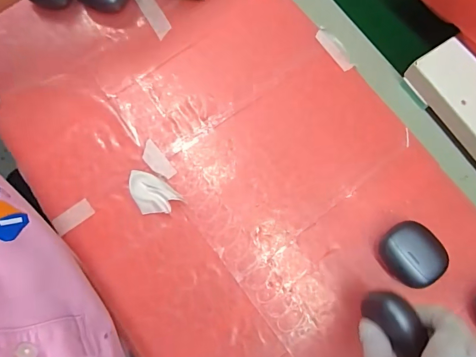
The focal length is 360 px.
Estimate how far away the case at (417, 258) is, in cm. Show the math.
Edges: (388, 230), (437, 280)
Real span ~ 6.5 cm
Span in pixels = sqrt((437 - 388)**2 + (280 - 230)**2) = 70 px
Depth = focal length * real span / span in pixels = 360 * 6.5 / 70 = 33.4 cm
